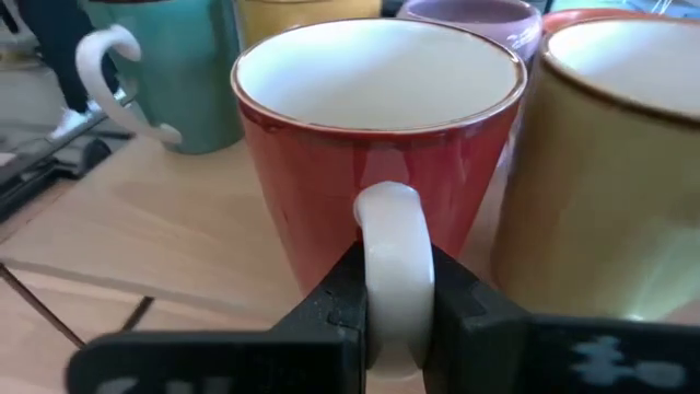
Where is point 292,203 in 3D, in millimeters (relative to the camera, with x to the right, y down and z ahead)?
(-18, 2, 114)

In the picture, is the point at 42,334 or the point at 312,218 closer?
the point at 312,218

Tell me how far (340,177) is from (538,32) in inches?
6.52

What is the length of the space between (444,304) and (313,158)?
0.051 m

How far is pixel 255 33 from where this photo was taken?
0.222m

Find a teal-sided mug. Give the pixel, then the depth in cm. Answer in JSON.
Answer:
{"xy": [164, 76], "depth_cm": 23.9}

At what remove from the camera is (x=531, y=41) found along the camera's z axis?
18.9 cm

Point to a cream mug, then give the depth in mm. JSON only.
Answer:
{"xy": [613, 164], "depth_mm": 119}

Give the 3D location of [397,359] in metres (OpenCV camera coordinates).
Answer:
(0.010, 0.036, 0.077)

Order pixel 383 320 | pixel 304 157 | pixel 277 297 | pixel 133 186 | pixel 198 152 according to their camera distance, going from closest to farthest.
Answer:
pixel 383 320 → pixel 304 157 → pixel 277 297 → pixel 133 186 → pixel 198 152

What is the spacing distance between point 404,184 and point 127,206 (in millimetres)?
220

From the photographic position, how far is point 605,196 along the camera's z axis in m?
0.126

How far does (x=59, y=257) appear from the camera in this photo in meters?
0.208

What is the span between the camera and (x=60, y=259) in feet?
0.678

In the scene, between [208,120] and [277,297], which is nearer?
[277,297]

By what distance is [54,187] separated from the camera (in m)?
0.494

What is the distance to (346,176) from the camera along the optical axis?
0.098 m

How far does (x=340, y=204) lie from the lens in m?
0.105

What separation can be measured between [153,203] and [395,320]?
223 mm

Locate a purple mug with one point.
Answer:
[470,16]
